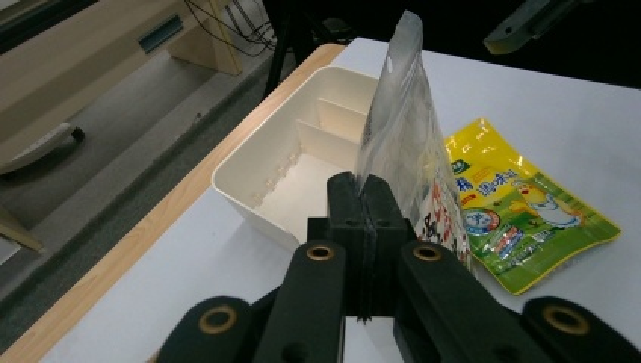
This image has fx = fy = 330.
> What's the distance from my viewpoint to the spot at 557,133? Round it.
17 inches
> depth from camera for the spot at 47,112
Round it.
44 inches
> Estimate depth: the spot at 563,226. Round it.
13 inches
